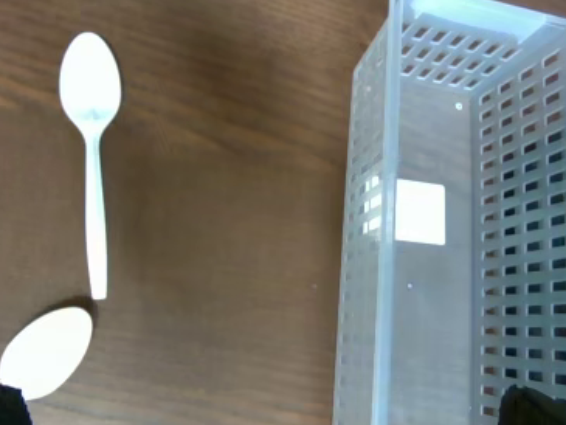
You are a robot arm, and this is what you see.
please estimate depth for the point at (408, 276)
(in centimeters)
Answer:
36.1 centimeters
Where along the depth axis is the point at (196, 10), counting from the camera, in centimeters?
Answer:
36.4 centimeters
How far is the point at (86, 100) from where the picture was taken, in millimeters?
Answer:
322 millimeters
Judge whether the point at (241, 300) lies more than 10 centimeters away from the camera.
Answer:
Yes
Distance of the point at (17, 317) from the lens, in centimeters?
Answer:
28.8 centimeters
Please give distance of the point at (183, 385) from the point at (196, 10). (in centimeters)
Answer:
25.9 centimeters
